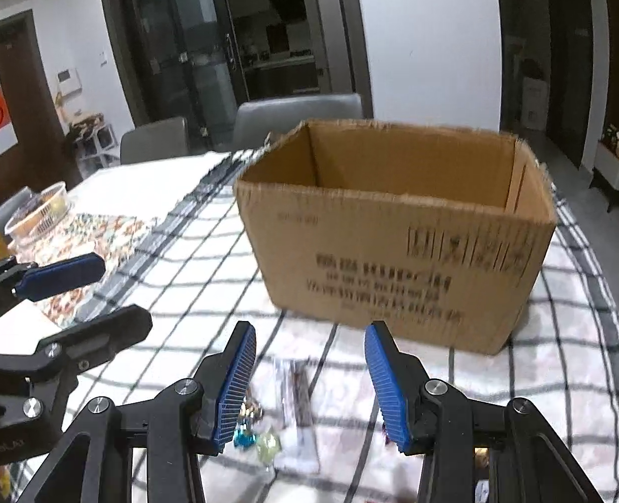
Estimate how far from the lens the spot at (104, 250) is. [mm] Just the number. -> 490
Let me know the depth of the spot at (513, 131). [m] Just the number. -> 2.478
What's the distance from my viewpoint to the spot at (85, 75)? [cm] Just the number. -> 153.0
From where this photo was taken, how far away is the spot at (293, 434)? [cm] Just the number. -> 20.0
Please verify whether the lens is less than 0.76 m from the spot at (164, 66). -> no
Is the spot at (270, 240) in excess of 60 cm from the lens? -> no
